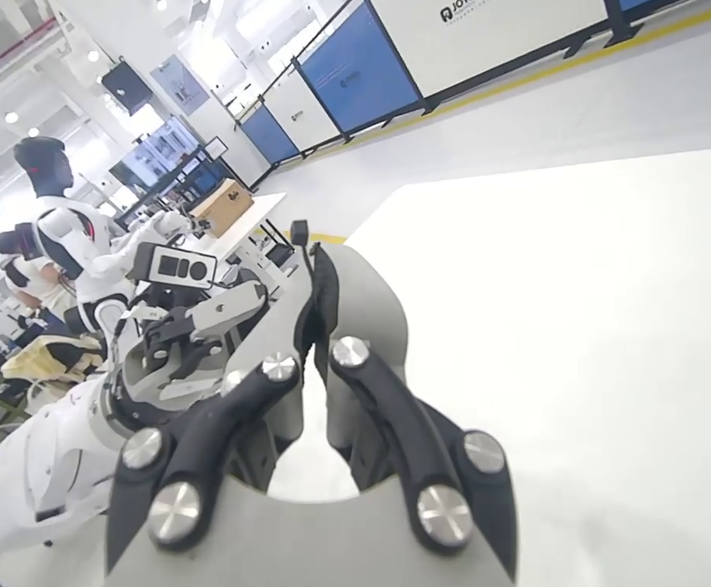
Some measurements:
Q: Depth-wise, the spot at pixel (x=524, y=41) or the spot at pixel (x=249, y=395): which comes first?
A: The spot at pixel (x=249, y=395)
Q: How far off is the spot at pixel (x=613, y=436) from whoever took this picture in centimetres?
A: Roughly 26.0 centimeters
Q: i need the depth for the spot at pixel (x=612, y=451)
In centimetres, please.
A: Roughly 25.5 centimeters
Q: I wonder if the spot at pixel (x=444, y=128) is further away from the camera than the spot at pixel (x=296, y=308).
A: Yes
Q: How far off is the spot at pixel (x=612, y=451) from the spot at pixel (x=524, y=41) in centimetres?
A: Roughly 267.7 centimeters
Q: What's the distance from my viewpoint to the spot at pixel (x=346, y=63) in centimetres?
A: Roughly 297.7 centimeters
